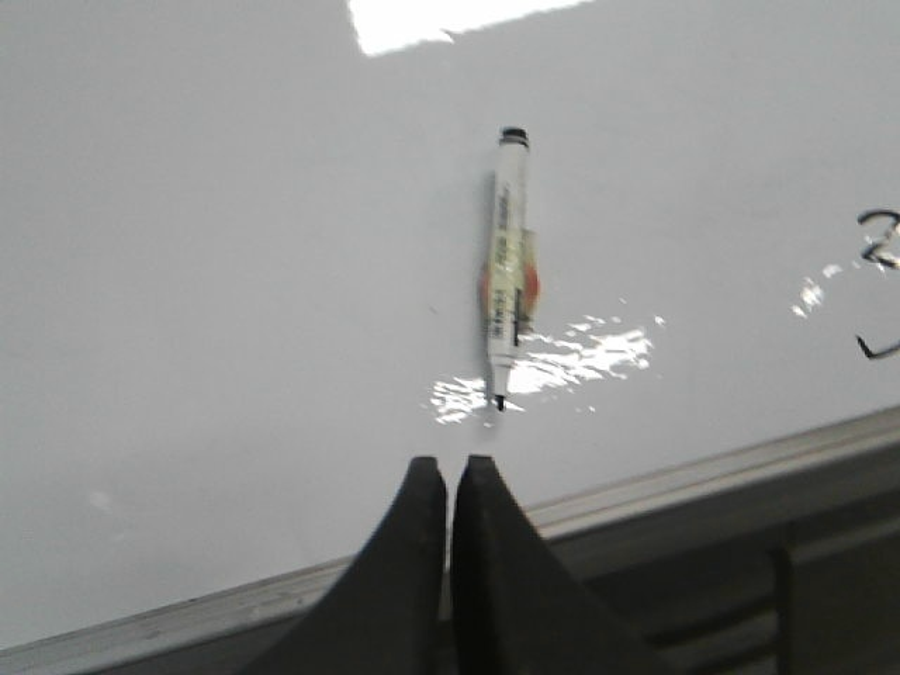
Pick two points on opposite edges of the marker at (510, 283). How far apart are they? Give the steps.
Real size ≈ 12.4 cm
Endpoints: (510, 128), (510, 374)
Apparent size = 374 - 128 = 246 px
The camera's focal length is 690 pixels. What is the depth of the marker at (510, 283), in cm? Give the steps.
Depth = focal length · real size / apparent size = 690 · 12.4 / 246 = 34.8 cm
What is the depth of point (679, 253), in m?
0.368
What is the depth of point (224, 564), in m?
0.324
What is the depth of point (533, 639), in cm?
6.6
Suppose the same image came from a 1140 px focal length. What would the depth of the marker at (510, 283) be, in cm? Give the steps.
Depth = focal length · real size / apparent size = 1140 · 12.4 / 246 = 57.5 cm
